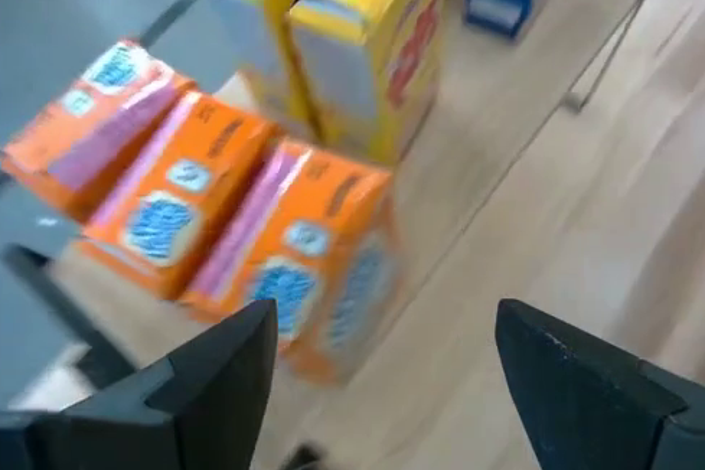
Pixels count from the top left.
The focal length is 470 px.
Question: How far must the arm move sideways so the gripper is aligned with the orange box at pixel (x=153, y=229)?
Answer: Left 7.3 cm

